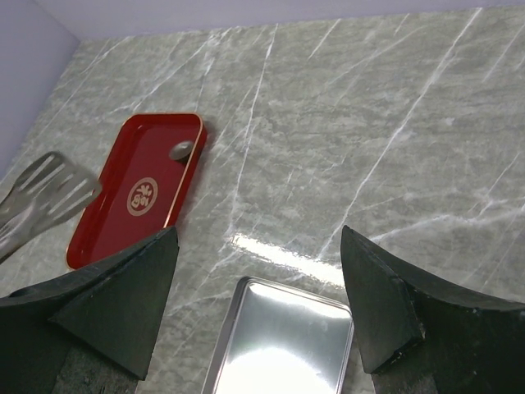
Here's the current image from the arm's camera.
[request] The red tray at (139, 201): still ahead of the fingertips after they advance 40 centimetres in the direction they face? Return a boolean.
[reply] false
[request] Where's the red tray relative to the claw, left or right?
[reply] Aligning the TCP with the red tray requires a shift to the left.
